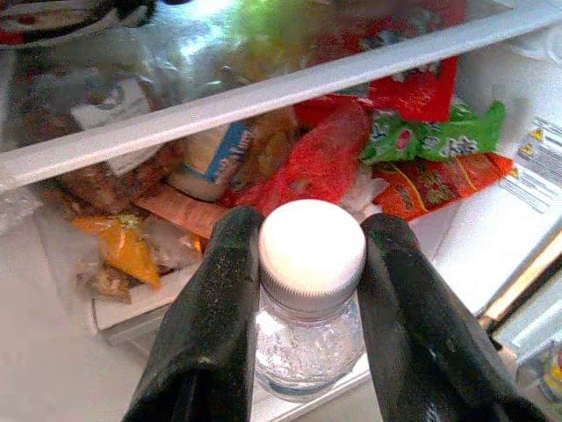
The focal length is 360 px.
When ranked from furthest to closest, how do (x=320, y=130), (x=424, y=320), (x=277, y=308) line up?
(x=320, y=130), (x=277, y=308), (x=424, y=320)

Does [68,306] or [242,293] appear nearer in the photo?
[242,293]

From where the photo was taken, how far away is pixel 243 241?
80mm

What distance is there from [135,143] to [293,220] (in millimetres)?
152

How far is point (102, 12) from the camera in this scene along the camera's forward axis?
30.1 centimetres

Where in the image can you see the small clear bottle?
(308, 299)

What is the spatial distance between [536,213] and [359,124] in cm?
22.2

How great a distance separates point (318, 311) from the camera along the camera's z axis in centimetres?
8.6

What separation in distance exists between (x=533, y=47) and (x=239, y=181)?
287 mm

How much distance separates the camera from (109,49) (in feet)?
1.032

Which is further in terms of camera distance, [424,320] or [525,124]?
[525,124]

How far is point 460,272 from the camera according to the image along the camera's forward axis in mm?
518

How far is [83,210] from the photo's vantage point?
0.292 m

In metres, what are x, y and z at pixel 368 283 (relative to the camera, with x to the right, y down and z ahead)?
(0.019, 0.017, 0.082)

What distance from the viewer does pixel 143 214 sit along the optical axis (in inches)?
12.64

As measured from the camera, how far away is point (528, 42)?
0.308 metres

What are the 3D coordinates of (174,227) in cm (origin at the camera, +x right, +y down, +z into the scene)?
(-9.8, 1.5, 32.0)

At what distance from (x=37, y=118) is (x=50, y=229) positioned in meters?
0.082
